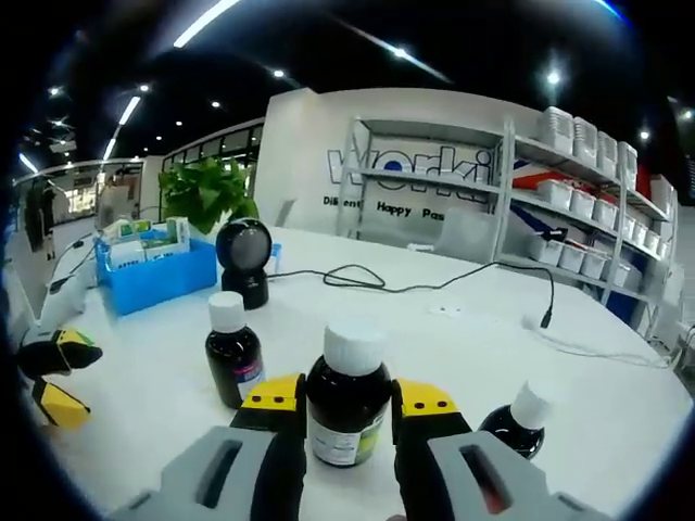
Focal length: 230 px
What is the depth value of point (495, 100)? 169 cm
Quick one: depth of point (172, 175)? 45 cm
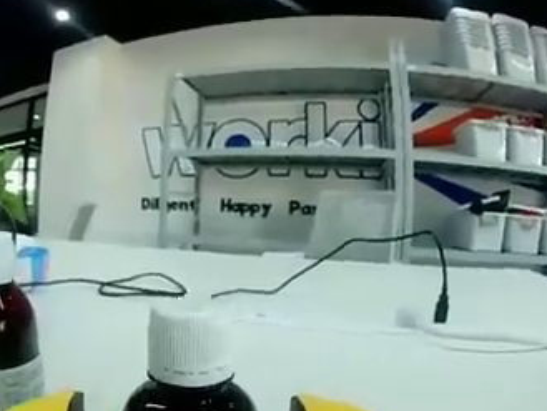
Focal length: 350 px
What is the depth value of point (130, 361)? 26 cm
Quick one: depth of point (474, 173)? 220 cm
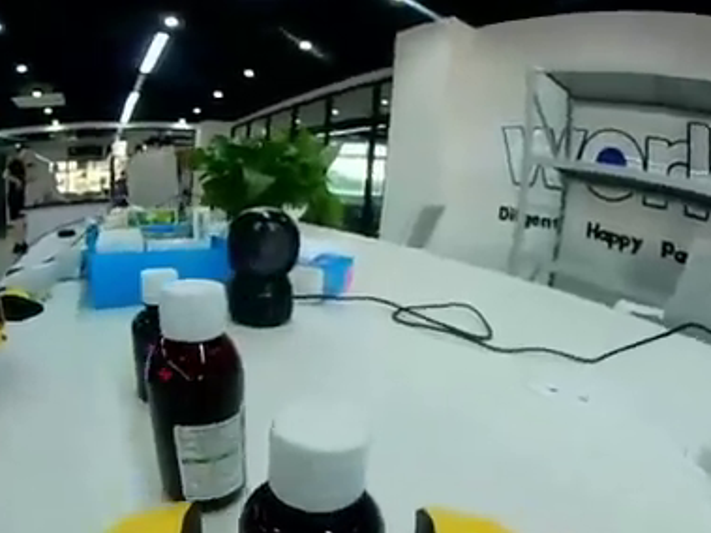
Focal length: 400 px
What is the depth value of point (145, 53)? 388 cm
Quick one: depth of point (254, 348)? 39 cm
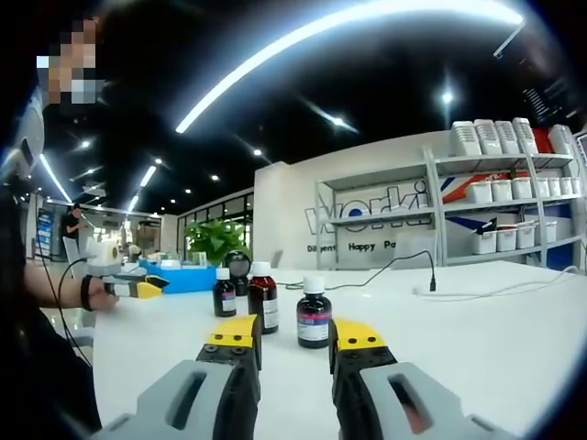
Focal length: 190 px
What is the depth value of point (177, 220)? 635 cm
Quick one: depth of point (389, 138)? 271 cm
